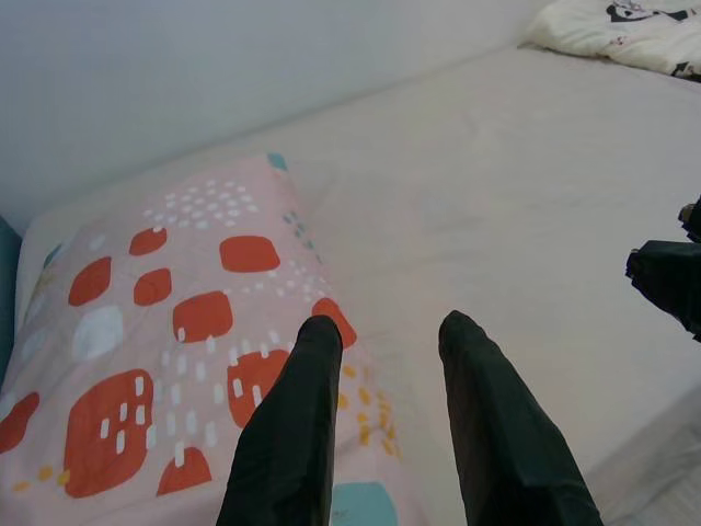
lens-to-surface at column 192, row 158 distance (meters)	0.887
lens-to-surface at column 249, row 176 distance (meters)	0.567
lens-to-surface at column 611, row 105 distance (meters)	0.861
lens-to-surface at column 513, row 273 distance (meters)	0.568
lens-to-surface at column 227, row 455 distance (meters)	0.294
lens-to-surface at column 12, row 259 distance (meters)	0.748
